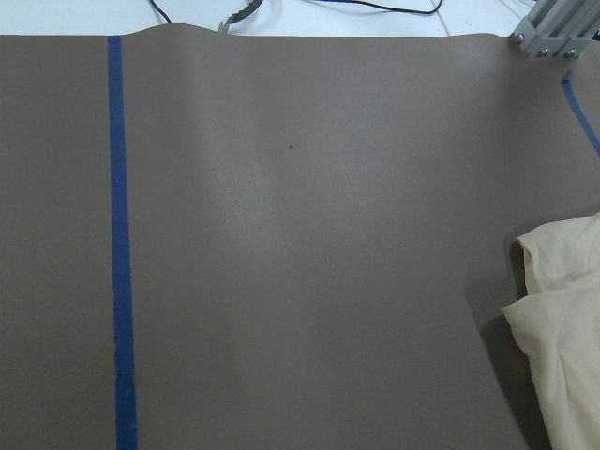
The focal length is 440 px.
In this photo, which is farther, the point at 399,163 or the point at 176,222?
the point at 399,163

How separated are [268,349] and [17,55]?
27.7 centimetres

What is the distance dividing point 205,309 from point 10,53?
239 mm

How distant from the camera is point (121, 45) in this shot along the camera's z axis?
336 millimetres

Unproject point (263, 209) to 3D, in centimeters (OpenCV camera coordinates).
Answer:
(-2.5, -1.2, 29.5)

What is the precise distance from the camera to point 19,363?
229 millimetres

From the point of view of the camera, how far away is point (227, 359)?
9.78 inches

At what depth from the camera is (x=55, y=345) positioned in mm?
236

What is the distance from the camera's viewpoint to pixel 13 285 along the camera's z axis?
245mm

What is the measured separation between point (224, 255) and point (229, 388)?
80mm

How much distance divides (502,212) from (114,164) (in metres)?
0.282

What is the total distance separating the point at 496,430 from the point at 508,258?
11.9cm

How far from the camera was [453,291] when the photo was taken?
0.295 meters

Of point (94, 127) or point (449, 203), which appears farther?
point (449, 203)

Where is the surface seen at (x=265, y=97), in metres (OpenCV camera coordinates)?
(-0.027, -0.102, 0.340)

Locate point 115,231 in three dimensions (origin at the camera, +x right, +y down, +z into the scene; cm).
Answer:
(-11.4, 0.2, 27.0)

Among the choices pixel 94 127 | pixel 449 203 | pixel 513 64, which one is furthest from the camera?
pixel 513 64

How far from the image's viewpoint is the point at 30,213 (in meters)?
0.265

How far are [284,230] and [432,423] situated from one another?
147 millimetres

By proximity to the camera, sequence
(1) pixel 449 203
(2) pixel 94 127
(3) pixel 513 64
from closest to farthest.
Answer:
(2) pixel 94 127
(1) pixel 449 203
(3) pixel 513 64

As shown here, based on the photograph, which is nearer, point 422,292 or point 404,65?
point 422,292

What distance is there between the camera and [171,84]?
1.074 ft

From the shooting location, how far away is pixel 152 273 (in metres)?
0.262
